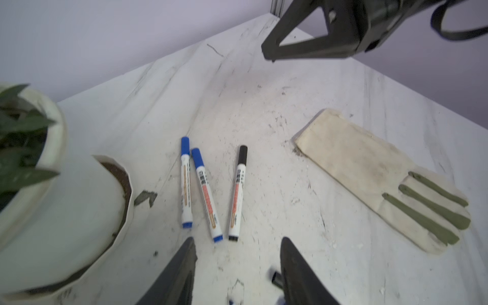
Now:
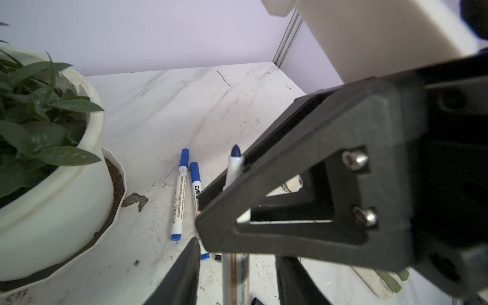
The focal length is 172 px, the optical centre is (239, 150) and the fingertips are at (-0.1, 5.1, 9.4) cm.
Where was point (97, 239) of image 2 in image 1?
[115, 239]
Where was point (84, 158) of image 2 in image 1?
[37, 177]
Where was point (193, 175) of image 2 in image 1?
[196, 162]
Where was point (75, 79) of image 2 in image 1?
[32, 98]
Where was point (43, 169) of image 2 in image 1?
[6, 194]
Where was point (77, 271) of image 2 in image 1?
[106, 268]
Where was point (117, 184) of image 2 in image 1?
[125, 186]
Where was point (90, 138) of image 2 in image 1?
[48, 154]
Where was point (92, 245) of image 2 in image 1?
[112, 245]
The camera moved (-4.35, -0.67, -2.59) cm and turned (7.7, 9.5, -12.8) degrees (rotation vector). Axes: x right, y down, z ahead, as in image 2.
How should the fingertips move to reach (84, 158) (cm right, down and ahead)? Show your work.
Same point in image 1: (37, 177)
Lens distortion: small
Without the rotation = (37, 177) rotated by (-7.7, -9.5, 12.8) degrees = (-57, 149)
Shift in x = -57 − 84 = -141 px
Pixels from centre = -57 − 239 = -296 px
Depth = (focal length × move right − pixels from centre × move ahead) / shift = (172 × (-4.35) − (-296) × (-2.59)) / (-141) = (-748.2 − 766.64) / (-141) = -1514.84 / (-141) = 10.7 cm
Right of the camera = (x − centre x) × depth / focal length = (84 − 239) × 10.7 / 172 = -9.6 cm
Down from the camera = (y − centre y) × depth / focal length = (158 − 150) × 10.7 / 172 = 0.5 cm
Offset = (right, down, depth) − fingertips = (-9.6, 0.5, 10.7) − (-0.1, 5.1, 9.4) = (-9.5, -4.6, 1.3) cm
Between the fingers? no
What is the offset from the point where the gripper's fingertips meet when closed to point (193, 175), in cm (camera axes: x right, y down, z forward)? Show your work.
Same point in image 1: (196, 162)
Lens distortion: small
Without the rotation = (196, 162) rotated by (-7.7, -9.5, 12.8) degrees = (159, 173)
Shift in x = 159 − 193 = -34 px
Pixels from centre = 159 − 239 = -80 px
Depth = (focal length × move right − pixels from centre × move ahead) / shift = (172 × (-4.35) − (-80) × (-2.59)) / (-34) = (-748.2 − 207.2) / (-34) = -955.4 / (-34) = 28.1 cm
Right of the camera ≈ -7.5 cm
Down from the camera ≈ 3.9 cm
Offset = (right, down, depth) − fingertips = (-7.5, 3.9, 28.1) − (-0.1, 5.1, 9.4) = (-7.4, -1.2, 18.7) cm
Between the fingers? no
